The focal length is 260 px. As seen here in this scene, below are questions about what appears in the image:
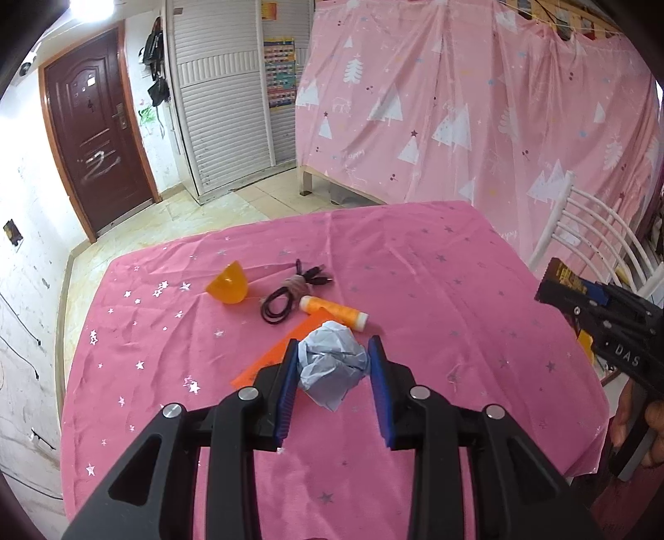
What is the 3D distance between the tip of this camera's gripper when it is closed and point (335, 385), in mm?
30

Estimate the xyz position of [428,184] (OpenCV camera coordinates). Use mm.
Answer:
(460, -475, 1110)

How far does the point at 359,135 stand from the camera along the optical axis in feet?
4.100

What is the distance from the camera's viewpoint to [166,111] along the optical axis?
4.498 ft

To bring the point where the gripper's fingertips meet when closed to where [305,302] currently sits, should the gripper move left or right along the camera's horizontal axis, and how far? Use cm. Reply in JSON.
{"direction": "left", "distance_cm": 2.3}

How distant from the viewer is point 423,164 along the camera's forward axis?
3.573 ft

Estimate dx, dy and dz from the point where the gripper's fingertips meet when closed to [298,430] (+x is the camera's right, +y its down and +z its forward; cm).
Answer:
(-2.4, 6.7, 2.4)

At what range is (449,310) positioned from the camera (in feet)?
0.735

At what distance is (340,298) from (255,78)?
2.172 m

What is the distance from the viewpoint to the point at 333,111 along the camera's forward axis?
4.181 ft

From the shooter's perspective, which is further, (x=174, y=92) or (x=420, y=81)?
(x=174, y=92)

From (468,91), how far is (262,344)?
1.222 m

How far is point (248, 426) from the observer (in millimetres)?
65

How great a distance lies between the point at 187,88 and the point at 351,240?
76.68 inches

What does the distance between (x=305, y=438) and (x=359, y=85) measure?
1517mm

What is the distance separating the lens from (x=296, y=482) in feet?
0.417

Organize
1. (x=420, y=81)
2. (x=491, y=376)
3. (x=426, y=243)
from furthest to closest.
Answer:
(x=420, y=81) > (x=426, y=243) > (x=491, y=376)

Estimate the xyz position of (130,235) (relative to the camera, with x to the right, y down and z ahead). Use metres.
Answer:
(-1.762, -0.409, 1.665)

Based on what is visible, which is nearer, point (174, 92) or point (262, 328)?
point (262, 328)

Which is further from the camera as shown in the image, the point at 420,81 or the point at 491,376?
the point at 420,81

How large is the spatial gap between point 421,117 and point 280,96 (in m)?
1.468

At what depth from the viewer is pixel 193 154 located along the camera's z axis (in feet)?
5.194

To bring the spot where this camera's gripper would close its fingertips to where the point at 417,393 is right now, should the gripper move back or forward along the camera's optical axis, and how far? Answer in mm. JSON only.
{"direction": "back", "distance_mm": 54}

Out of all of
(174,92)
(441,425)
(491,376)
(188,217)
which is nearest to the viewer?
(441,425)

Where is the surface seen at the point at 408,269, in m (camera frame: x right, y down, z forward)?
(0.079, -0.014, 0.263)

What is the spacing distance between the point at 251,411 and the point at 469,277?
0.259m

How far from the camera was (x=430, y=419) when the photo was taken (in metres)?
0.064
